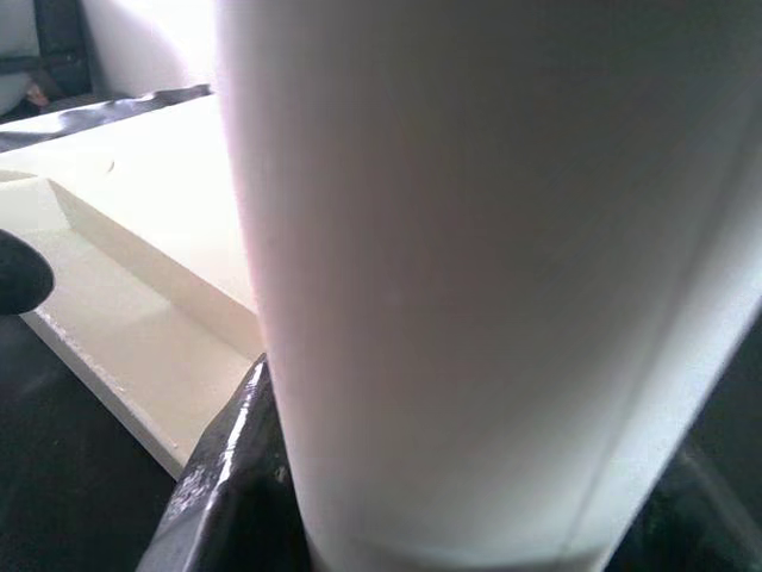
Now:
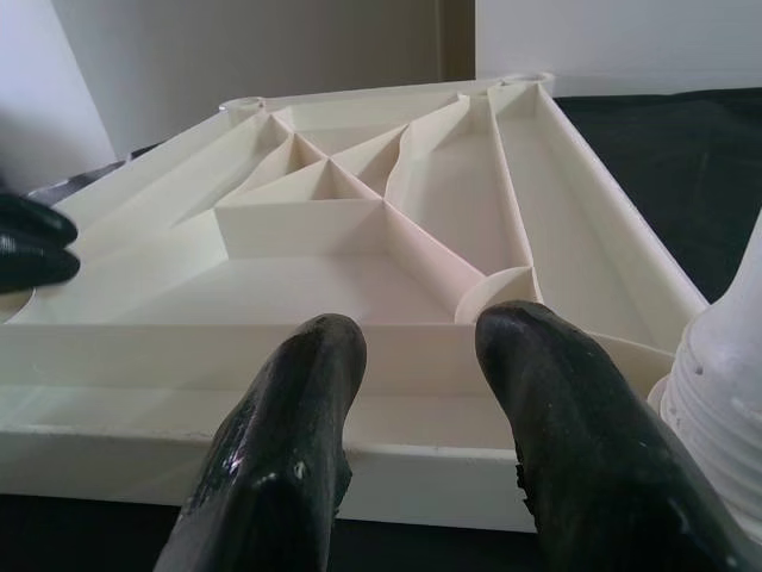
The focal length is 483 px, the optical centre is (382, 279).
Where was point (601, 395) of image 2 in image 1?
on the gripper
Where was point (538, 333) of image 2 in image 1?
on the gripper
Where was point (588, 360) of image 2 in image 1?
on the gripper
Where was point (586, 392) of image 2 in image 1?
on the gripper
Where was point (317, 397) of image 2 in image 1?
on the gripper
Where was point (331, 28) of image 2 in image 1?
out of view
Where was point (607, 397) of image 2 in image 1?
on the gripper
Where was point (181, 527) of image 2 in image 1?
on the gripper
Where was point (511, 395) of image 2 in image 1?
on the gripper
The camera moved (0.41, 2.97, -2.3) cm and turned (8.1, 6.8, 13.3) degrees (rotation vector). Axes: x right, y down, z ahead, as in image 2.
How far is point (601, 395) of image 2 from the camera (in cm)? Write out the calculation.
Same point in image 1: it moves with the camera, so can't triangulate
Depth ≈ 6.3 cm
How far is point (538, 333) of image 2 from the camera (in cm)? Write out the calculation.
Same point in image 1: it moves with the camera, so can't triangulate
Depth ≈ 7.9 cm
